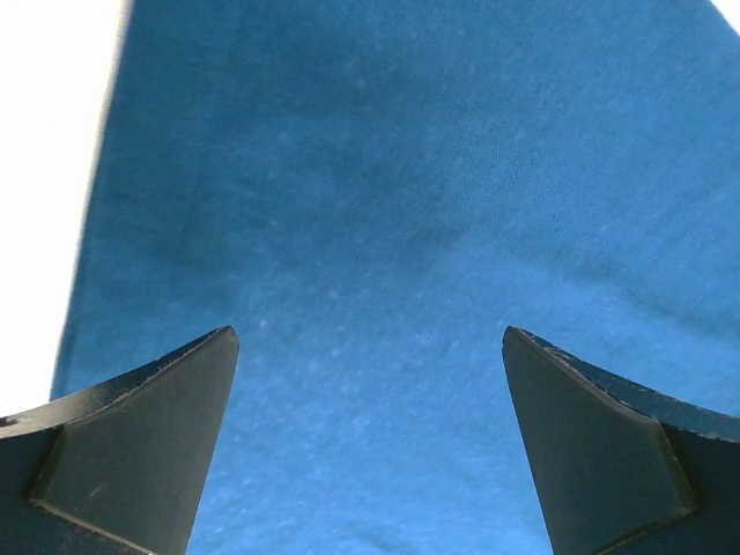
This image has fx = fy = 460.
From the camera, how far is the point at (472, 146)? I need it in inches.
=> approximately 6.1 in
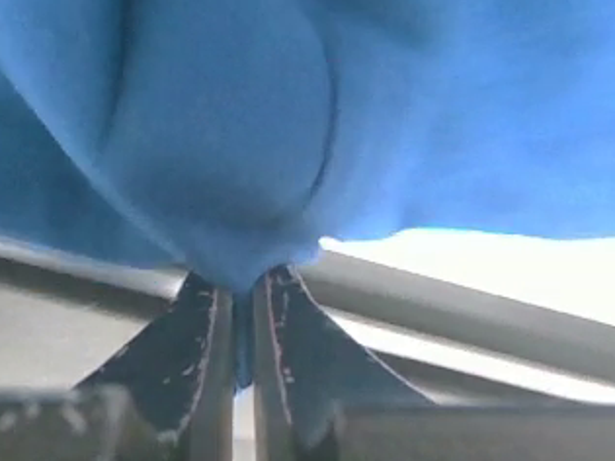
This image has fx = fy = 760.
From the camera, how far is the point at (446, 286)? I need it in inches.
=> approximately 8.2 in
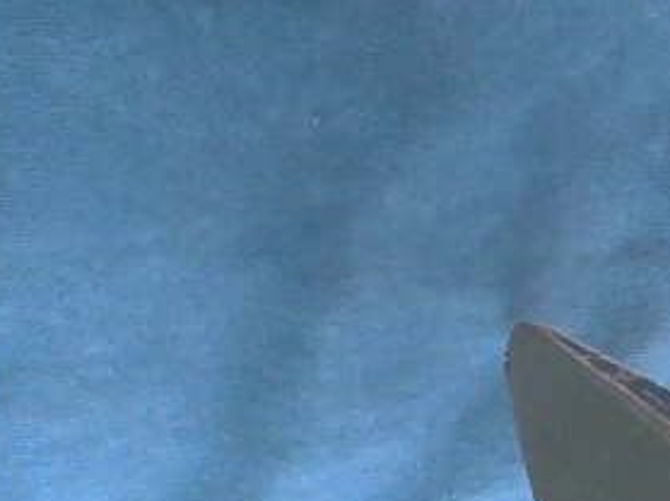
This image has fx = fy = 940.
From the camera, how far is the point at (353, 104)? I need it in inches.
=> approximately 5.6 in
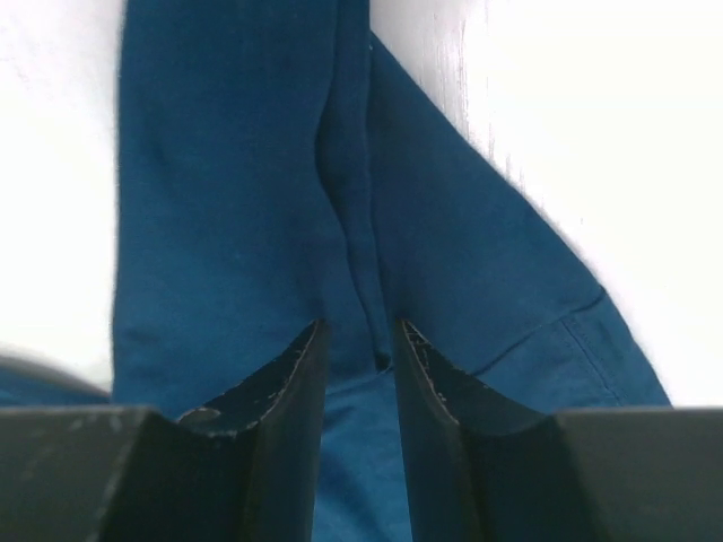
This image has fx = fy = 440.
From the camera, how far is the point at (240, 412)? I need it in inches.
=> approximately 2.9 in
